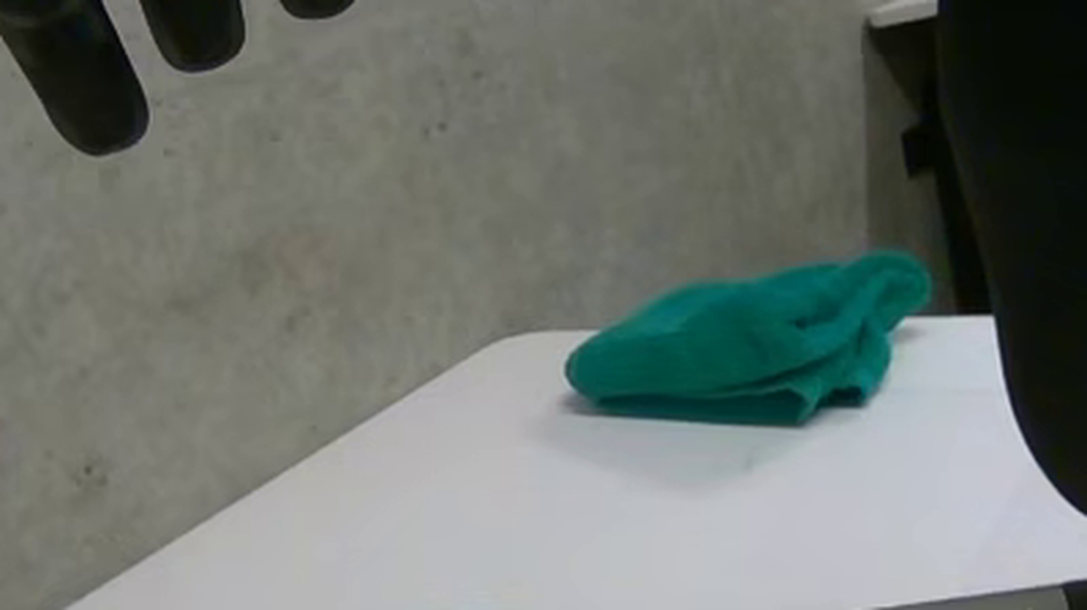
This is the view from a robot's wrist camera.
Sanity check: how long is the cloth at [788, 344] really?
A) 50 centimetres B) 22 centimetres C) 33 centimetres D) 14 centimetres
B
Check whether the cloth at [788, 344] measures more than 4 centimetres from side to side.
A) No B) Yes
B
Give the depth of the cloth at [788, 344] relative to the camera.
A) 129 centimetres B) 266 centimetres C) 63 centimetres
C
